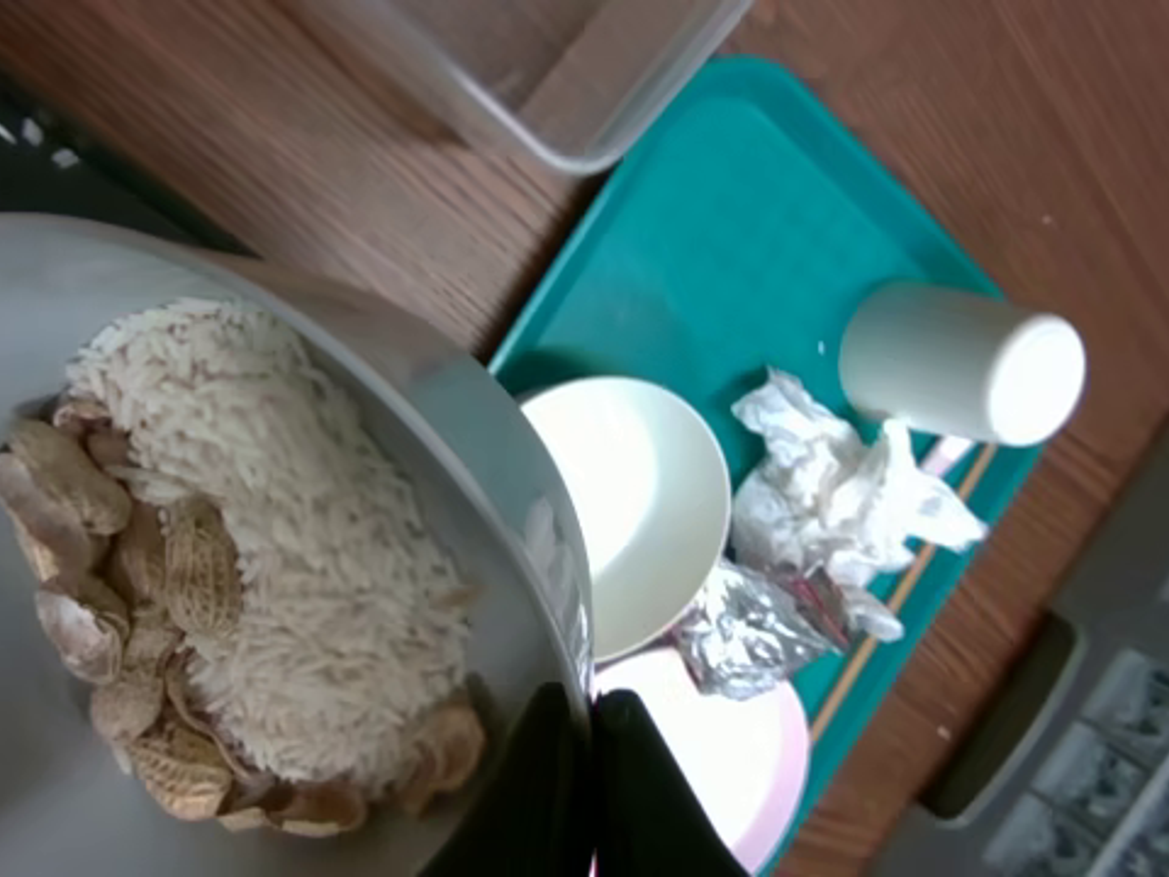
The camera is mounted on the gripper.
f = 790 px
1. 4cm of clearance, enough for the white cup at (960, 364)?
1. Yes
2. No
2.
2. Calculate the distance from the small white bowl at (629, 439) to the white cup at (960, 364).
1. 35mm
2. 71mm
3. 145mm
3.
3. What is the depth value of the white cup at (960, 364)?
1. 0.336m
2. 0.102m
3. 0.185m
1.
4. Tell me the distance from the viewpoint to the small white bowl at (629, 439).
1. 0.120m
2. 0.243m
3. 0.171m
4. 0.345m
4.
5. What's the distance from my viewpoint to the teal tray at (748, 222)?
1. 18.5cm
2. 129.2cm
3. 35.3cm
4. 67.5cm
3.
